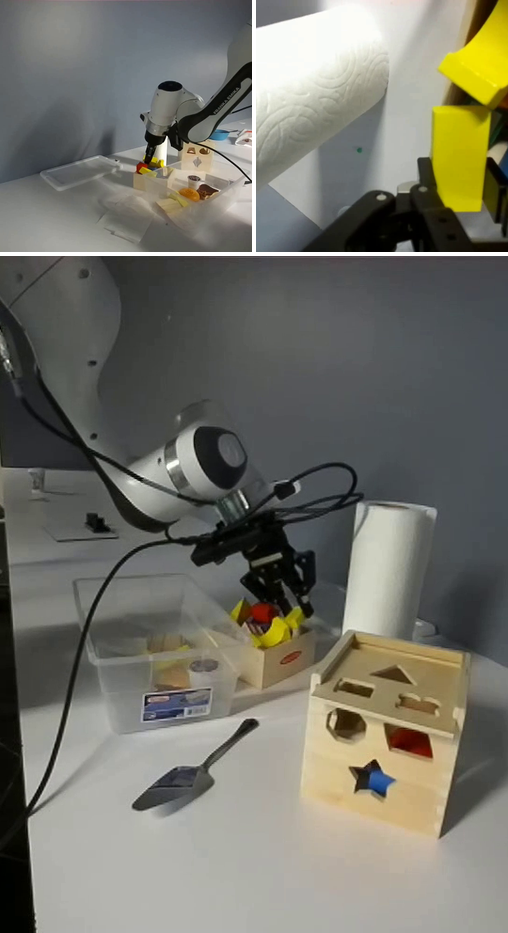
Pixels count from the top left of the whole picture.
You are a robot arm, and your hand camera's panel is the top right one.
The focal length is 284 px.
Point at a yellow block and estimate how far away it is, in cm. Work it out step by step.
Pixel: (459, 155)
Edges: (459, 212), (462, 106)
Size in pixels = √((462 − 459)² + (212 − 106)²) = 106 px
Real size ≈ 6.4 cm
Depth = focal length × real size ÷ size in pixels = 284 × 6.4 ÷ 106 = 17.1 cm
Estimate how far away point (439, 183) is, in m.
0.17
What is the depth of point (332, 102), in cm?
19.2
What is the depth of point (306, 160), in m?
0.38
